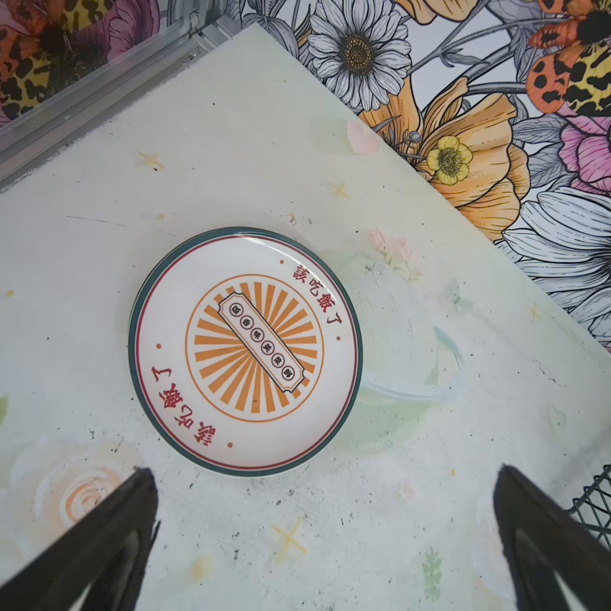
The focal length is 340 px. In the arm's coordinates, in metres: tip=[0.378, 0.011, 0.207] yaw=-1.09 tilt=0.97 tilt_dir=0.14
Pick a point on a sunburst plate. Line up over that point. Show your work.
Sunburst plate: pixel (245, 348)
Going straight down, the gripper lands at: (218, 475)
Error right in the image ≈ 0.013 m
Error up in the image ≈ 0.083 m
Image right, in the arm's axes = (cos(yaw), sin(yaw)) = (cos(-1.09), sin(-1.09)) = (0.462, -0.887)
Image up, in the arm's axes = (-sin(yaw), cos(yaw)) = (0.887, 0.462)
Move = error right × image right + error up × image up = 0.013 × (0.462, -0.887) + 0.083 × (0.887, 0.462) = (0.080, 0.027) m
Goal = tip + move = (0.378, 0.011) + (0.080, 0.027) = (0.458, 0.038) m
Length of the move = √(0.080² + 0.027²) = 0.084 m
Lined up already (within 0.02 m)? 0.084 ≥ 0.02, so no
